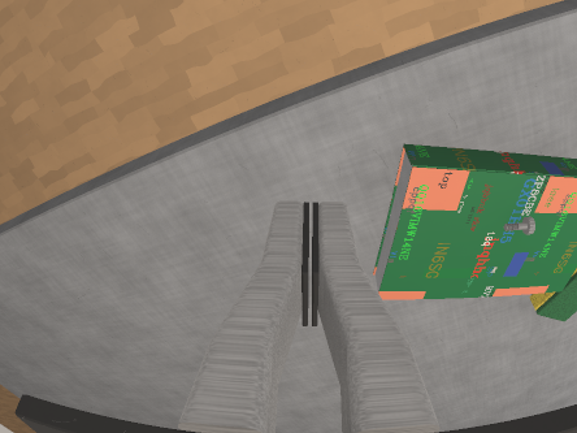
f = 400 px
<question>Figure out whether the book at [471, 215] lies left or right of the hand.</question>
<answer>Right for the book at [471, 215].</answer>
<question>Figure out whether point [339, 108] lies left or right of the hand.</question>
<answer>Right for point [339, 108].</answer>
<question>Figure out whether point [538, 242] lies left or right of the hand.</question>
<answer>Right for point [538, 242].</answer>
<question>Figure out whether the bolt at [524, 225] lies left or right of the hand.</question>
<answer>Right for the bolt at [524, 225].</answer>
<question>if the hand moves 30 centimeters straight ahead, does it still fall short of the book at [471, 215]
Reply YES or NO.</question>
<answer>NO.</answer>
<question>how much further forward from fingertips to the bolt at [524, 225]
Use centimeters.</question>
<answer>Approx. 12 centimeters.</answer>
